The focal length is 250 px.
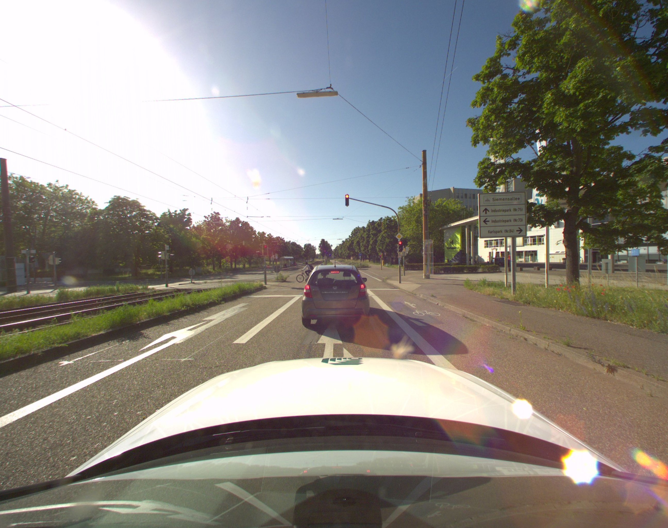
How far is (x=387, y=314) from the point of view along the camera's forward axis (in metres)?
7.46

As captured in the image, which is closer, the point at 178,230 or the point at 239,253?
the point at 178,230

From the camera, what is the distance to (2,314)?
8.85 metres

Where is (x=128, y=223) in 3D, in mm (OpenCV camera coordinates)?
(-31516, -5841, 37474)

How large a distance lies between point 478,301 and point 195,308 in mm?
9985

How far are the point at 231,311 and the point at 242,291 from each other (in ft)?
15.6

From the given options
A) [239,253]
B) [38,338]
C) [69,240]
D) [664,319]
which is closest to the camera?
[38,338]

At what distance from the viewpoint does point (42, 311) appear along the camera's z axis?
870 cm

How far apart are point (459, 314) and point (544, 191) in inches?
316

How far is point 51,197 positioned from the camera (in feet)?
136

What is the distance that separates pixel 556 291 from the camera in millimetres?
7931

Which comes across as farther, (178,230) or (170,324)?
(178,230)

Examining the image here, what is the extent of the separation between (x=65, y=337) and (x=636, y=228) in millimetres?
17366

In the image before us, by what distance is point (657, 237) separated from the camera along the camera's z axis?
349 inches

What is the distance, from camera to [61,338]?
4694mm

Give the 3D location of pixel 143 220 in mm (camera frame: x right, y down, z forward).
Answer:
(-30641, -6562, 39333)

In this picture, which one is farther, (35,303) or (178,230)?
(178,230)

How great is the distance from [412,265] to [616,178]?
114 feet

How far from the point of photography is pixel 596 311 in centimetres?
638

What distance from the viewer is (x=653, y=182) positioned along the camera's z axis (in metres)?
8.64

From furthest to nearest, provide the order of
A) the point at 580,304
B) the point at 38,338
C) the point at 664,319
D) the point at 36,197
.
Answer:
the point at 36,197 > the point at 580,304 > the point at 664,319 > the point at 38,338

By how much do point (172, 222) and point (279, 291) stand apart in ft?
121

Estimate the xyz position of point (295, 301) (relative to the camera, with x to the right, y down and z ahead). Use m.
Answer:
(-1.76, 1.58, 10.22)
